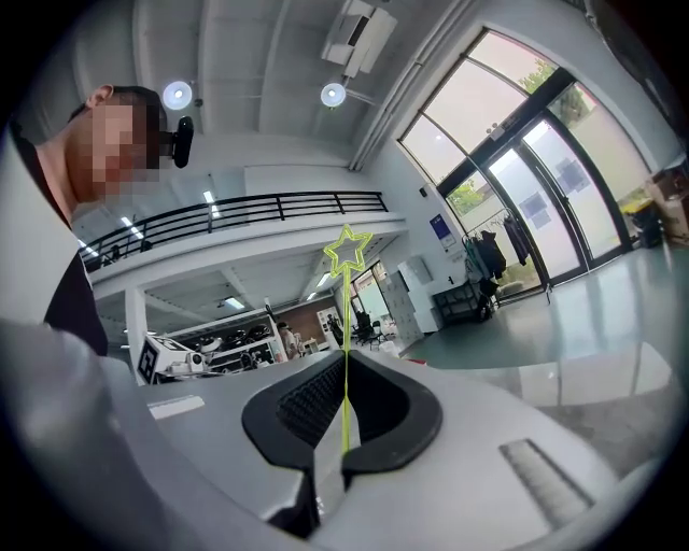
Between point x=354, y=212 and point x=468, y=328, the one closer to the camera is point x=468, y=328.
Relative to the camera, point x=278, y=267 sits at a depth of 11.9 feet.
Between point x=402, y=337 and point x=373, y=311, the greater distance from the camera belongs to point x=373, y=311.
